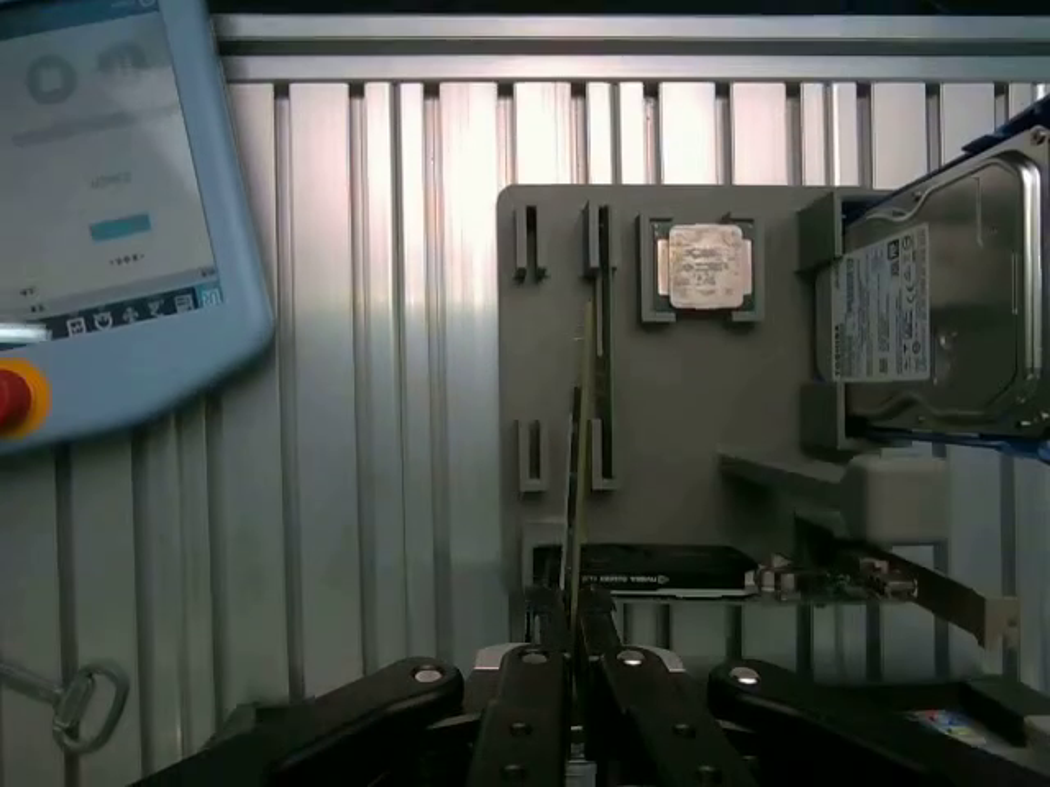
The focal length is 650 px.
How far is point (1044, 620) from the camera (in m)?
0.363
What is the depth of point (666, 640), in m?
0.353
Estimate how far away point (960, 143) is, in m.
0.360
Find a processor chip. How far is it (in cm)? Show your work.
Location: (709, 254)
Opposite edges: (708, 225), (708, 309)
Size in pixels = 309 - 225 = 84 px
Physical size ≈ 4.3 cm
Distance = focal length × physical size / size in pixels = 650 × 4.3 / 84 = 33.3 cm
